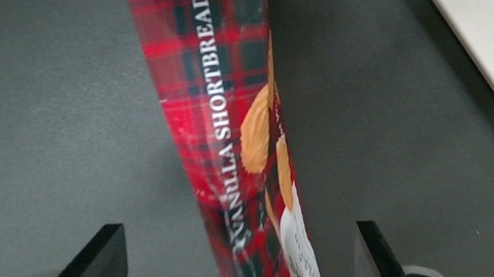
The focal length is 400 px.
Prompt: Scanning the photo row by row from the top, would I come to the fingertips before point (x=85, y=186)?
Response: no

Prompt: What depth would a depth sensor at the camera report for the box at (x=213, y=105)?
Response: 10.8 centimeters

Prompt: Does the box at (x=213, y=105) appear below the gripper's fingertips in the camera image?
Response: no

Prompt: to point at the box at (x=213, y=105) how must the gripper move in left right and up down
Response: left by 0.2 centimeters; up by 5.9 centimeters

